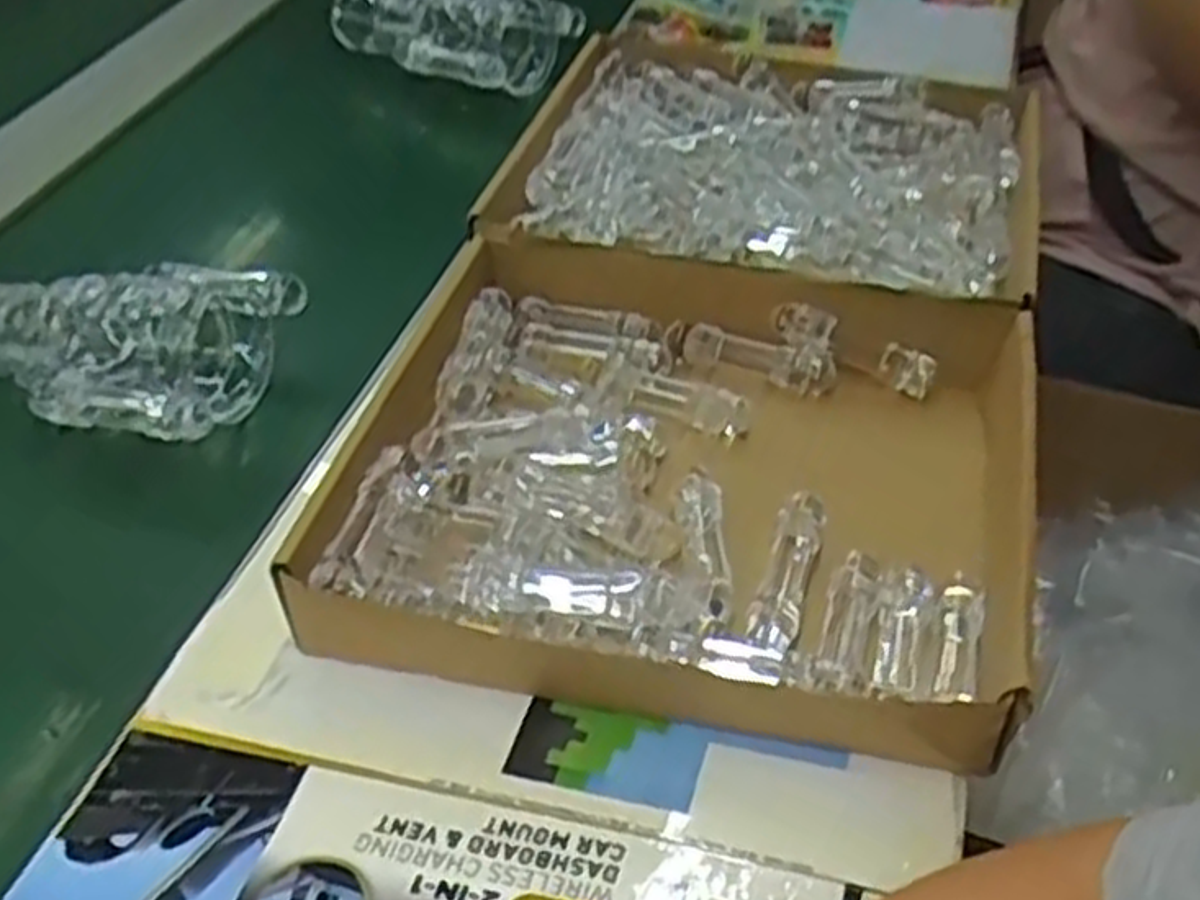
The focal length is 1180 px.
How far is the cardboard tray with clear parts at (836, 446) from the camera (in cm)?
57.0
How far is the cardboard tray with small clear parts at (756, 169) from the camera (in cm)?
76.9
